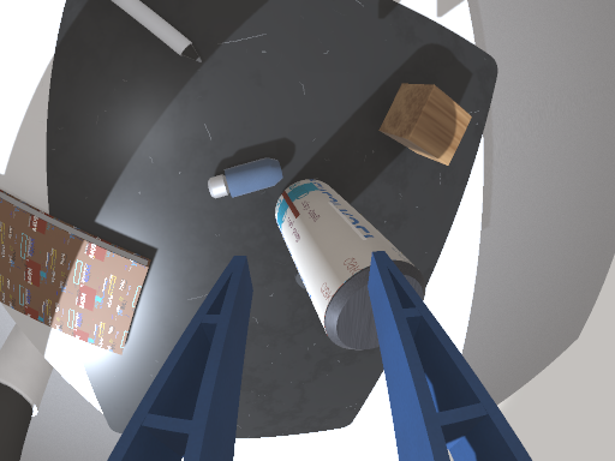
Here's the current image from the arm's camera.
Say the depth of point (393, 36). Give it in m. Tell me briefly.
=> 0.204 metres or so.
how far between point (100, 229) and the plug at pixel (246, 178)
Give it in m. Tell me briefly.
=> approx 0.131 metres
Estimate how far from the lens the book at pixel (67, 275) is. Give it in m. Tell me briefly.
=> I'd say 0.202 metres.
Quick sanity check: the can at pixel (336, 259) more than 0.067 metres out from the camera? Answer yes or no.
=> Yes
